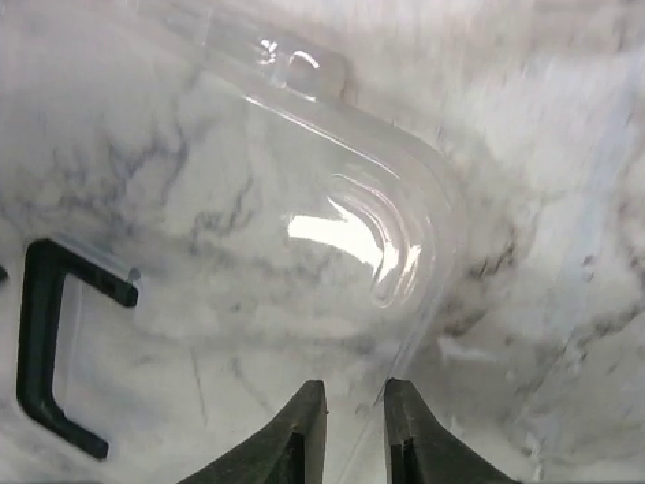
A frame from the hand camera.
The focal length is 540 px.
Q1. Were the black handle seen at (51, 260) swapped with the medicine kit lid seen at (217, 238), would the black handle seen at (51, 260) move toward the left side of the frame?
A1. no

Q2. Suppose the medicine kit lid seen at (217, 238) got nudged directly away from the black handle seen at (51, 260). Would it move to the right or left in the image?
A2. right

